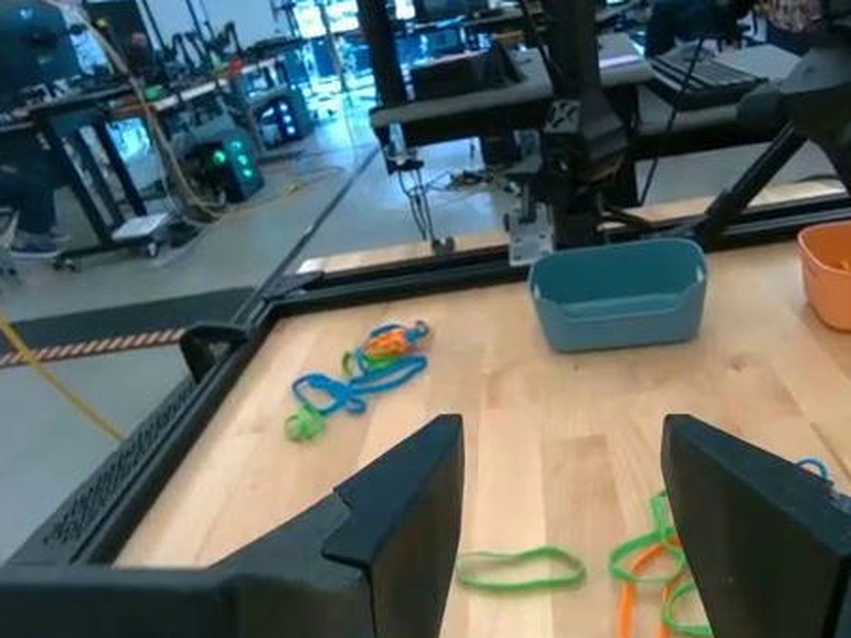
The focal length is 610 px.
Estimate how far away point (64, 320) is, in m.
3.148
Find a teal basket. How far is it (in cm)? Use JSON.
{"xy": [618, 292], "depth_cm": 59.7}
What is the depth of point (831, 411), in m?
0.425
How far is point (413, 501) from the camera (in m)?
0.072
